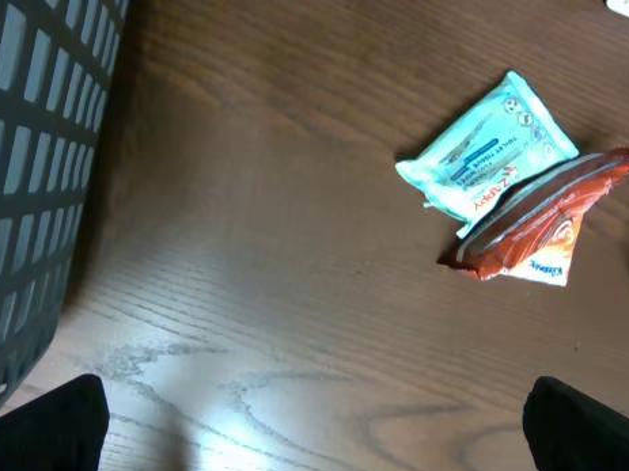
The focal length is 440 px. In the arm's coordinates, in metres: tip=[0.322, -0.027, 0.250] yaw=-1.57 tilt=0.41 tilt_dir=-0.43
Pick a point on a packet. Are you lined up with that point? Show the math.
Packet: pixel (504, 141)
Spot straight below the gripper: (253, 259)
Error right in the picture ~ 0.189 m
Error up in the picture ~ 0.094 m
Picture right, in the arm's axes = (cos(yaw), sin(yaw)) = (cos(-1.57), sin(-1.57)) = (0.001, -1.000)
Picture up, in the arm's axes = (-sin(yaw), cos(yaw)) = (1.000, 0.001)
Move = error right * picture right + error up * picture up = 0.189 * (0.001, -1.000) + 0.094 * (1.000, 0.001) = (0.094, -0.189) m
New position = tip + move = (0.322, -0.027) + (0.094, -0.189) = (0.416, -0.216) m
Length of the move = sqrt(0.094**2 + (-0.189)**2) = 0.211 m
Lined up (within 0.02 m)? 0.211 >= 0.02, so no
